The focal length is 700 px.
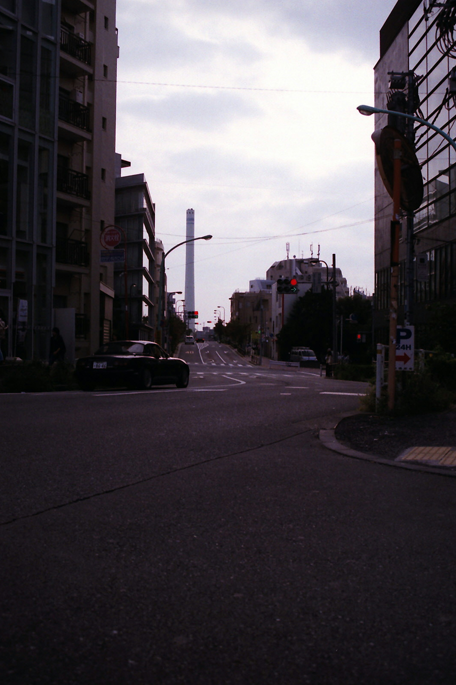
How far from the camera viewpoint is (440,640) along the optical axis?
285 cm

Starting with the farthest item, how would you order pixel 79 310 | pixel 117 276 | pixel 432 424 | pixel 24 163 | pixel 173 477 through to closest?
pixel 117 276, pixel 79 310, pixel 24 163, pixel 432 424, pixel 173 477

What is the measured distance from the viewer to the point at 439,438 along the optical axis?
7.89 metres

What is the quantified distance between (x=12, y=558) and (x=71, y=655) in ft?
4.46

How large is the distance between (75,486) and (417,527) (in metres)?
2.86

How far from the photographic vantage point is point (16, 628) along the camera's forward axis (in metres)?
3.05

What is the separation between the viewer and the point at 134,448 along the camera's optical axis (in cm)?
791

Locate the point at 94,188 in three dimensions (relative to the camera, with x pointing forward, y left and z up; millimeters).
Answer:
(38229, 7245, 8322)

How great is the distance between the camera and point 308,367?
69.5 metres

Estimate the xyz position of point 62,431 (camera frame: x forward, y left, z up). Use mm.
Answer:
(9157, 2147, -1152)

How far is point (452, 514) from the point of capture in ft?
15.5

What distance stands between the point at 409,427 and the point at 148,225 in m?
71.8

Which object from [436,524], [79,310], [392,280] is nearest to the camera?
[436,524]

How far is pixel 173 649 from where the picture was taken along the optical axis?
286 cm

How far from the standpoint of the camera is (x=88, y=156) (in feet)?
126

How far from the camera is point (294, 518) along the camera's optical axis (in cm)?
487

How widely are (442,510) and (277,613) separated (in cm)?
210

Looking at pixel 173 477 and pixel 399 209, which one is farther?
pixel 399 209

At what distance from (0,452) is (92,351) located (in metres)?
30.3

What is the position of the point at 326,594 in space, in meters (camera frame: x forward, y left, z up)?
(3.44, -0.49, -1.24)

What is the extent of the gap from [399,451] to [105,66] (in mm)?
39217

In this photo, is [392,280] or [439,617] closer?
[439,617]

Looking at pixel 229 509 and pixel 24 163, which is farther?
pixel 24 163
